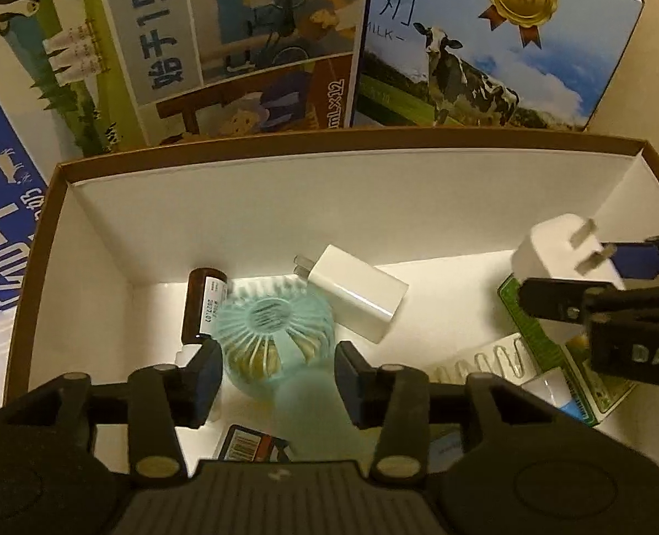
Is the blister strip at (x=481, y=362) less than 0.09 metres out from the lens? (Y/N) N.
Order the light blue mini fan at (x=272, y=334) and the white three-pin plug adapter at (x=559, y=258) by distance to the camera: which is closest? The white three-pin plug adapter.
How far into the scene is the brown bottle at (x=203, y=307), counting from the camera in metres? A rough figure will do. 0.22 metres.
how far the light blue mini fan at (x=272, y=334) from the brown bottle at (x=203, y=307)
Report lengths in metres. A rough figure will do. 0.05 metres.
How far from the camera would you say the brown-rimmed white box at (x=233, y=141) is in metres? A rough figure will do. 0.17 metres.
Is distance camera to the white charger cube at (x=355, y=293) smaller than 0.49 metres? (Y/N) Y.
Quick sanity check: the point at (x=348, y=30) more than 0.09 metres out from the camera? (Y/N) Y.
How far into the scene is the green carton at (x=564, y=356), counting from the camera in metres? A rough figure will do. 0.22 metres.
